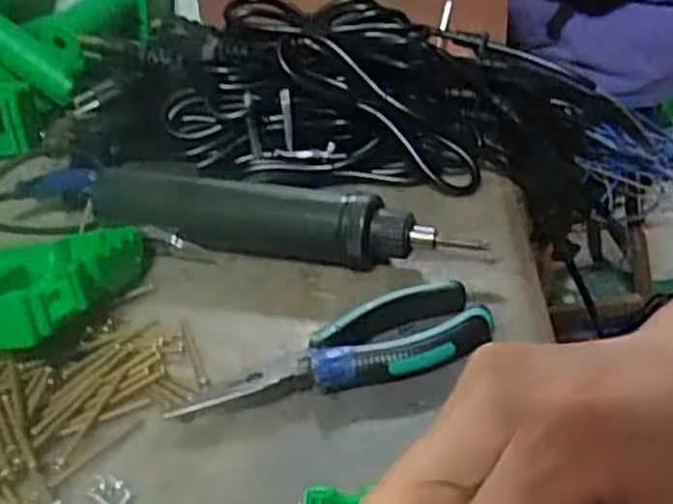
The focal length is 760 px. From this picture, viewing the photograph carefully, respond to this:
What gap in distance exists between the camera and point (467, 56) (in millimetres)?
579

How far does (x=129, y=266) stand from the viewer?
46.6 cm

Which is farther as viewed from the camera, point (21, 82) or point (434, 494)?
point (21, 82)

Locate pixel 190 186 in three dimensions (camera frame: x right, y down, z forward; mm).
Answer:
(-90, -40, 478)

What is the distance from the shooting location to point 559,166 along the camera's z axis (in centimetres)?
57.5

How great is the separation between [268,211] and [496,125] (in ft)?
0.631

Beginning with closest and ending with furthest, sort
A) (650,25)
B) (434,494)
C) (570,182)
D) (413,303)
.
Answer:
(434,494), (413,303), (570,182), (650,25)

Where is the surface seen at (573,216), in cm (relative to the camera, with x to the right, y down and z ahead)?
(18.6, -2.8, 59.0)

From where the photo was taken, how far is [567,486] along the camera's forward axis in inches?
6.35

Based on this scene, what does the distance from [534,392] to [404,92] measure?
39.5 centimetres

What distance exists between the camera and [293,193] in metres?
0.450

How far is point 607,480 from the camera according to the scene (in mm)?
163

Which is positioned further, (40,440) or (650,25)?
(650,25)

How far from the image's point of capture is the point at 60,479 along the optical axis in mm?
343

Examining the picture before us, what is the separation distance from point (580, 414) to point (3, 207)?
1.618 ft

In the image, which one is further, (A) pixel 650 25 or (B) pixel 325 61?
(A) pixel 650 25

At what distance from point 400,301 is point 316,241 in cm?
7.4

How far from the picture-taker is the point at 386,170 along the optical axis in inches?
21.06

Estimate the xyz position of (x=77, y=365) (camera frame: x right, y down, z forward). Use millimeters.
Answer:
(-133, 59, 401)

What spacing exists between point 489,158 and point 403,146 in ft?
0.209

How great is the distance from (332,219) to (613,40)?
0.877 meters

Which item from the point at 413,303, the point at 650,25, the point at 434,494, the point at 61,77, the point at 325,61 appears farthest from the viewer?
the point at 650,25

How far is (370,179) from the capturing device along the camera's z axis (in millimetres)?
534
